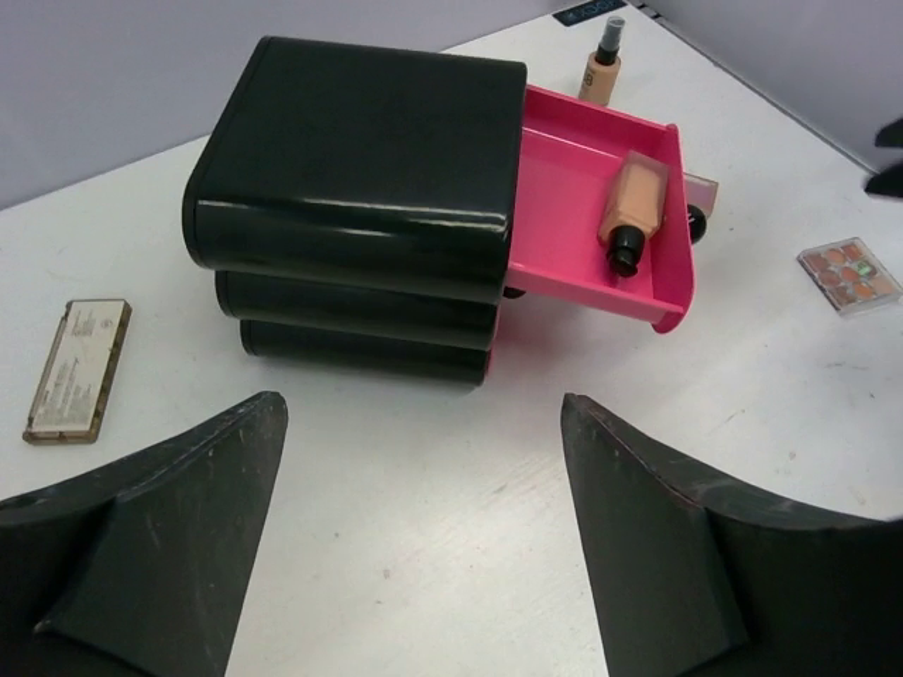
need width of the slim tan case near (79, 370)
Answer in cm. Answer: About 5.7 centimetres.
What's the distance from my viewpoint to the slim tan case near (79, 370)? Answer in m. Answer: About 0.447 metres.
